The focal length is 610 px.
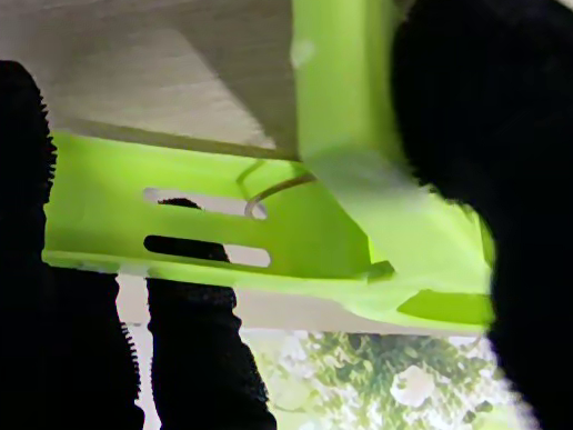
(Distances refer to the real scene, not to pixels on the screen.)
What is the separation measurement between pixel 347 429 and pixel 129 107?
0.445 meters

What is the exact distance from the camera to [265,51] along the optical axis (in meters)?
0.100

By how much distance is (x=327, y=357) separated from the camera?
1.727 feet

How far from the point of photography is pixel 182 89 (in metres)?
0.112

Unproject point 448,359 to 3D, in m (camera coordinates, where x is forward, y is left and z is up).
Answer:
(0.530, -0.120, -0.112)

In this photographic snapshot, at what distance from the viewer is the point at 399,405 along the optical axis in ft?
1.706

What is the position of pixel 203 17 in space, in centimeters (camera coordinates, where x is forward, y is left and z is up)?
(9.0, 1.2, 3.0)

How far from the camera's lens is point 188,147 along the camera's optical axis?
14.0cm

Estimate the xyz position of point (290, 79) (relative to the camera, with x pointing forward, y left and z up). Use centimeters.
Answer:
(11.0, 0.0, 2.4)

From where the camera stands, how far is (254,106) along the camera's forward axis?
0.120 m

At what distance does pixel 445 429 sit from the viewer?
519 millimetres

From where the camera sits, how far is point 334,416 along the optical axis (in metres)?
0.515

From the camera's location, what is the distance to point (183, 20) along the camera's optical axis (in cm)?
9.0
